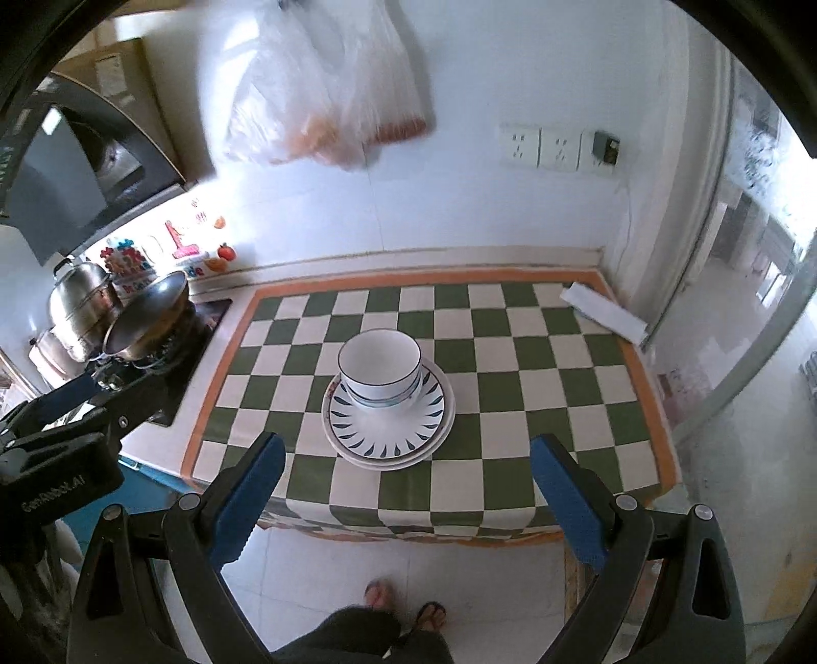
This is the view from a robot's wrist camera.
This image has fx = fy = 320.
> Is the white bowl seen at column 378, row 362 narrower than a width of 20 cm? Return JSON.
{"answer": true}
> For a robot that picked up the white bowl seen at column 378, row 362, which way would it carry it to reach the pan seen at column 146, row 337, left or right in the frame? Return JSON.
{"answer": "left"}
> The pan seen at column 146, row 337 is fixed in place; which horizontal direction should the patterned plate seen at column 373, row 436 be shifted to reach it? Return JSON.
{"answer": "left"}
